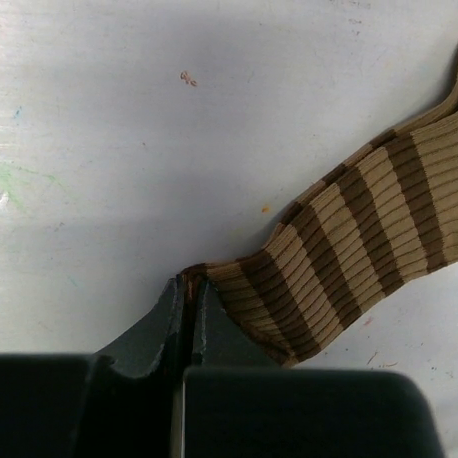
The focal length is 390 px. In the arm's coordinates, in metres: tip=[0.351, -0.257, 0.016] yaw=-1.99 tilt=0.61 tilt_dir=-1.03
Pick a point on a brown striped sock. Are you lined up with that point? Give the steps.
Brown striped sock: pixel (438, 197)
Spot straight below the gripper: (191, 283)
Offset right in the image ≈ 0.104 m
Offset up in the image ≈ 0.029 m
Image right, in the arm's axes = (cos(yaw), sin(yaw)) = (cos(-1.99), sin(-1.99)) = (-0.407, -0.913)
Image up, in the arm's axes = (-sin(yaw), cos(yaw)) = (0.913, -0.407)
Move = offset right · image right + offset up · image up = 0.104 · (-0.407, -0.913) + 0.029 · (0.913, -0.407) = (-0.016, -0.107) m
Target = tip + move = (0.351, -0.257) + (-0.016, -0.107) = (0.335, -0.364) m
Length of the move = √((-0.016)² + (-0.107)²) = 0.108 m
Lined up (within 0.02 m)? 0.108 ≥ 0.02, so no
